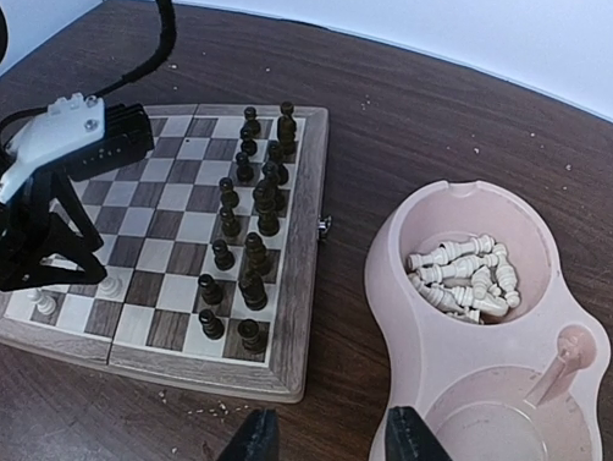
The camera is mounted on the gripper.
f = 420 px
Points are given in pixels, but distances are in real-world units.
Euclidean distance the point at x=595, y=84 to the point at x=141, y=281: 59.4 centimeters
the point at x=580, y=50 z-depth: 42.5 centimeters
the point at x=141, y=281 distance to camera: 31.2 centimeters
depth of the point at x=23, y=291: 30.9 centimeters
